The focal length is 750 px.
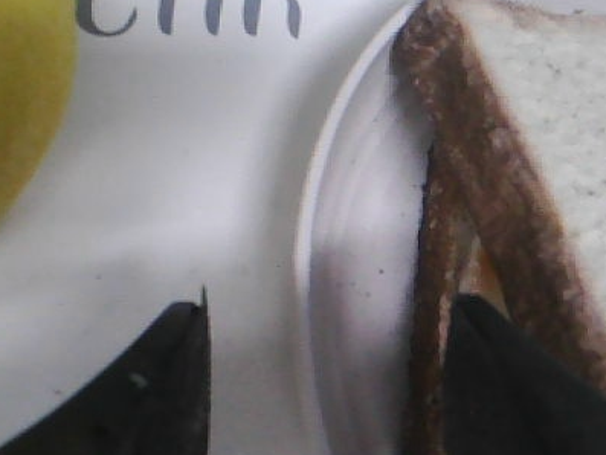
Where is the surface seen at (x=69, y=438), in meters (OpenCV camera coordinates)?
(-0.024, 0.021, 0.079)

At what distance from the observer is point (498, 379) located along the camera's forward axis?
0.311 ft

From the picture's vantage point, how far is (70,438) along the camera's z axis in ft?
0.258

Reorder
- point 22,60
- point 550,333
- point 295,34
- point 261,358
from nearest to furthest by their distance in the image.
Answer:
1. point 22,60
2. point 550,333
3. point 261,358
4. point 295,34

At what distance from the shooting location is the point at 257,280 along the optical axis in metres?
0.172

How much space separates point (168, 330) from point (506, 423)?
0.046 m

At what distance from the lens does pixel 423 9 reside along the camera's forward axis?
0.168 m

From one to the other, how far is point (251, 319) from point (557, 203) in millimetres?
70

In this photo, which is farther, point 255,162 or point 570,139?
point 255,162

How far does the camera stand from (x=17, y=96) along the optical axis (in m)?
0.107

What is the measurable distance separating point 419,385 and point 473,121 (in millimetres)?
60

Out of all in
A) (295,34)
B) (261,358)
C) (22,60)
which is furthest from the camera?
(295,34)

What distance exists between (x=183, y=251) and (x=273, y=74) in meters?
0.051

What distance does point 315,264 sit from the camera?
0.576 feet

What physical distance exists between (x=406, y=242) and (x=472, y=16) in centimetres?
5.8

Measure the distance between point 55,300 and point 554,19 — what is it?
0.131m

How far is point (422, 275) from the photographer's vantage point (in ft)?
0.577

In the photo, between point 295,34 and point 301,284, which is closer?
point 301,284

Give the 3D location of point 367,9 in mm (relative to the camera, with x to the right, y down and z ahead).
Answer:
(18, -60, 202)

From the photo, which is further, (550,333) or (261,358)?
(261,358)

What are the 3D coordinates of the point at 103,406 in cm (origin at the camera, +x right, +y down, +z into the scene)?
(-2.2, 2.0, 8.5)

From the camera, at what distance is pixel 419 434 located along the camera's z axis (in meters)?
0.166

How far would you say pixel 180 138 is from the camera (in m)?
0.171
